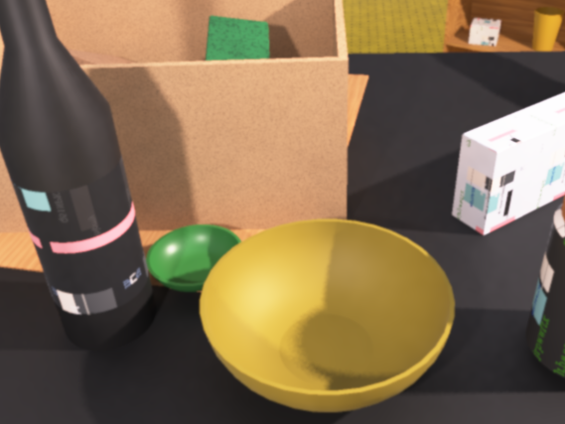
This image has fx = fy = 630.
### what depth is pixel 395,330 at
Reply in plain English.
Roughly 19.0 in.

### What's the camera's distance to pixel 137,54? Reply in plain English.
Pixel 137,54 sits about 30.8 in away.

### distance from camera to the box at 527,159? Reply in plain English.
Roughly 22.5 in.

### what is distance between the bowl at 189,255 and the box at 527,159
Reply in plain English.
Looks like 12.6 in.

### Tell me if the bowl at 189,255 is farther away than pixel 86,31. True or false?
False.

